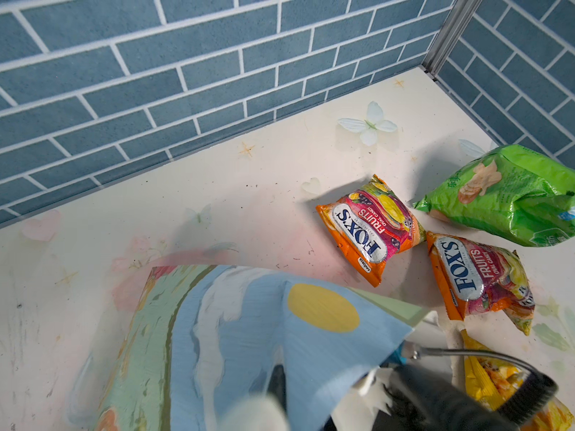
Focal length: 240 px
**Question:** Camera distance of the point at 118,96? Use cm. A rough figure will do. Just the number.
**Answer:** 34

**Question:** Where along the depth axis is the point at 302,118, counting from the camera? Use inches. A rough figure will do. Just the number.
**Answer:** 20

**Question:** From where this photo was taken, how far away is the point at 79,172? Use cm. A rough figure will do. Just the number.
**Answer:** 39

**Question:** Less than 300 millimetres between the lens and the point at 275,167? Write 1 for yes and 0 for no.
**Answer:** 0

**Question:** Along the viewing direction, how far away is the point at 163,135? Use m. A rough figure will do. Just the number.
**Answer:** 0.42

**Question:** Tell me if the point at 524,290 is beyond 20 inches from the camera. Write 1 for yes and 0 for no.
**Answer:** 0

